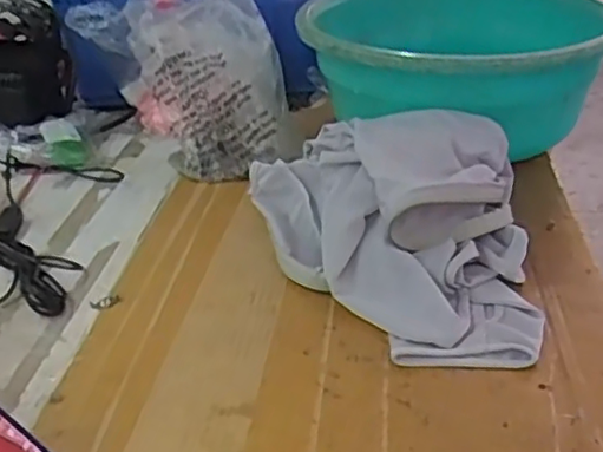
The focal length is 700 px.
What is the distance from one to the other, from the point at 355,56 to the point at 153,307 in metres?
0.317

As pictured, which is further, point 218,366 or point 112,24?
point 112,24

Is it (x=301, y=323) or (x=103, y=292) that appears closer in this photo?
(x=301, y=323)

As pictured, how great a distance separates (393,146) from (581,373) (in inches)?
10.31

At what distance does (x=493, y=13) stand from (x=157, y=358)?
0.671 meters

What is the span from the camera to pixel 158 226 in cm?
71.0

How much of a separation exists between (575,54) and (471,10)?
313 millimetres

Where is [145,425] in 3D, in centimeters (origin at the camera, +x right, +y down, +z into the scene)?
(-10.1, 13.1, 46.5)

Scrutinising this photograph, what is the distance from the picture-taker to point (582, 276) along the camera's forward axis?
0.583 m

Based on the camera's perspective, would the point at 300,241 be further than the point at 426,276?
Yes

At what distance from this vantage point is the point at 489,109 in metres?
0.711

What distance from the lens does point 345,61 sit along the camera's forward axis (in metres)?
0.732

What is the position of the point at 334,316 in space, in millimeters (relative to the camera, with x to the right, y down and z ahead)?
(27, 72, 552)

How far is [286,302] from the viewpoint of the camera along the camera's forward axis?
580 millimetres

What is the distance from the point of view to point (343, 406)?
1.530ft

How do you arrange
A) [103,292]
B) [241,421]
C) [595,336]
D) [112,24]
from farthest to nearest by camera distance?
[112,24] > [103,292] > [595,336] > [241,421]

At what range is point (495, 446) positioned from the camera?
0.419 m

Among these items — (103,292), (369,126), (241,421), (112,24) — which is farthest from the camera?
(112,24)

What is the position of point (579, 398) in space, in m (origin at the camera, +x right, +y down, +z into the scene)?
(0.189, 0.116, 0.450)

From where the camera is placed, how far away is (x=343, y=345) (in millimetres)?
525

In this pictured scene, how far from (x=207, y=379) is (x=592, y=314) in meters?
0.304

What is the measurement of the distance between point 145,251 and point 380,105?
296 millimetres

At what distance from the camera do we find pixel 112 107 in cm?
103.3
